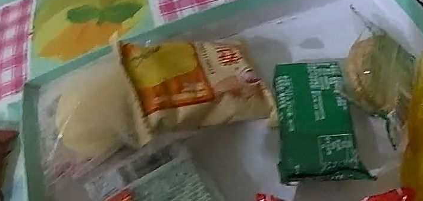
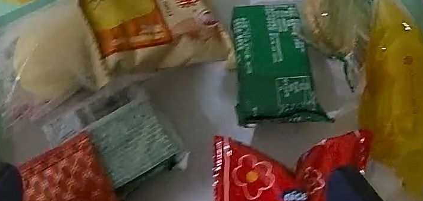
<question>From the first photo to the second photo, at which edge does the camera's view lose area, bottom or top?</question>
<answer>Top</answer>
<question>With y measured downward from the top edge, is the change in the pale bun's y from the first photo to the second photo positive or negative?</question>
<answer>Negative</answer>
